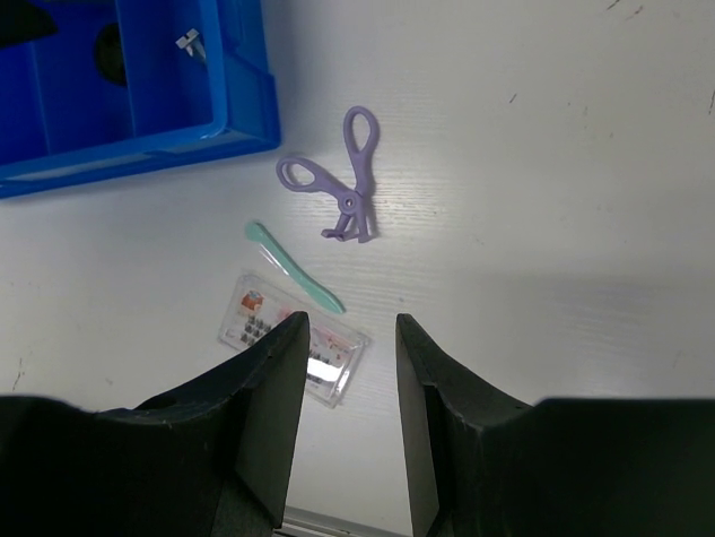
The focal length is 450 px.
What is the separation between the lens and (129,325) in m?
0.419

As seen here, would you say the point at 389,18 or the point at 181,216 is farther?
the point at 181,216

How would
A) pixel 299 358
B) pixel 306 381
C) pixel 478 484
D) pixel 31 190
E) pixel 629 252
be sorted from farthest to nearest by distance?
pixel 31 190, pixel 306 381, pixel 629 252, pixel 299 358, pixel 478 484

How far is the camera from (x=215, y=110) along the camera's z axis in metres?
0.270

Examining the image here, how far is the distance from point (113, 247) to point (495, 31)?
1.209 feet

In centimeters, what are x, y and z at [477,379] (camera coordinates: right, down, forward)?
(2.4, 2.2, 8.9)

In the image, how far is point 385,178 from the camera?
1.073 feet

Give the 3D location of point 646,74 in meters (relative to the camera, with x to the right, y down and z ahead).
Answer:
(0.181, -0.121, 0.269)

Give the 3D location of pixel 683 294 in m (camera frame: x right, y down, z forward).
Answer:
(0.210, 0.017, 0.277)

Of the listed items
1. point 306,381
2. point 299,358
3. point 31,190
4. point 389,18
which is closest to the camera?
point 299,358

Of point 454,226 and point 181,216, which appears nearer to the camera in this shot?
point 454,226

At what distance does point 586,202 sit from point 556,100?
0.232ft

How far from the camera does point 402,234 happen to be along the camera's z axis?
1.077 ft

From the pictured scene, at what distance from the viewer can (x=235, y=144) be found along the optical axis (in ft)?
1.067

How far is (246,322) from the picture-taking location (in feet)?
1.242

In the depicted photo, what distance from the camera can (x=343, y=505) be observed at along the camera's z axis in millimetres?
372

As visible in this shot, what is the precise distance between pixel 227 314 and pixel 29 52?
312 mm

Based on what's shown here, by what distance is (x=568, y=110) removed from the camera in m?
0.285

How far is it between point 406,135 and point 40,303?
0.402m

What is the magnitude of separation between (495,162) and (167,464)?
29.3 centimetres

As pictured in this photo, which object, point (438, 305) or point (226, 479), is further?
point (438, 305)

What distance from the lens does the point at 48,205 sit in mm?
433

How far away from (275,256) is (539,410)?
33.9 centimetres
